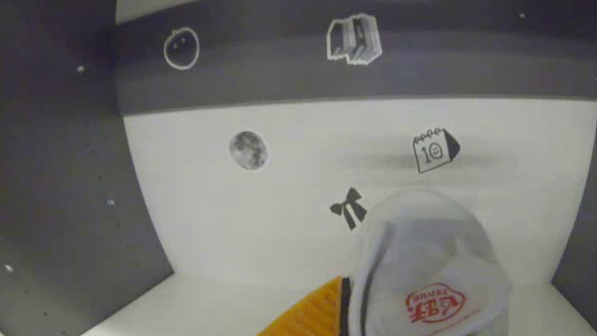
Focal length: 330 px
[request] Looking at this photo, what's the depth of the shelf near 183,328 in cm?
[reply] 29.2 cm
[request] how far away is the spot at pixel 583,165 from the camera in this shot
In cm, please.
[reply] 21.7 cm
[request] Quick check: how far is the shelf near 183,328 from the spot at pixel 583,165 in cm?
[reply] 46.2 cm
[request] Need to know if the spot at pixel 305,249 is further from the camera than the spot at pixel 530,11. True or false?
[reply] True
[request] How far back from the lens is the spot at pixel 124,192 in cm?
[reply] 33.8 cm
[request] Depth check: is the spot at pixel 280,203 in front of the spot at pixel 356,18 from the camera's point of view? True or false?
[reply] False
